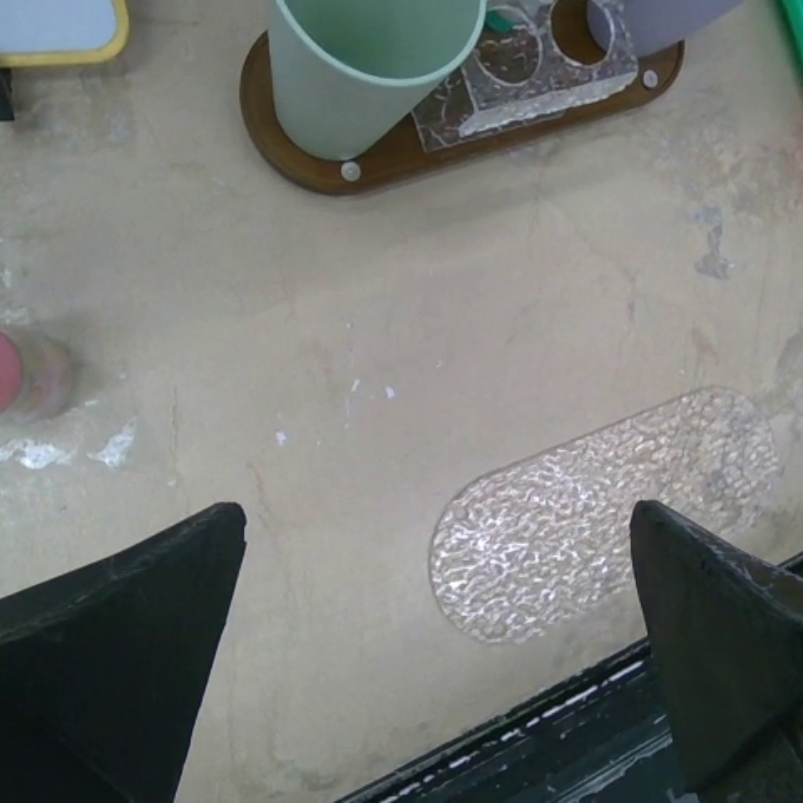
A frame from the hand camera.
Does the green cup seen at column 414, row 40 lie left or right of the jaws? left
Does the brown tray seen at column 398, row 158 lie left or right of the jaws? left
Does the pink-capped little bottle lie left or right of the jaws? left
What distance separates the brown tray from the camera? 381 mm
With 150 mm more along my pointing direction, would I still be short of the green cup seen at column 414, row 40? yes
How far ahead along the tool axis is the pink-capped little bottle from the TCP? 92 mm
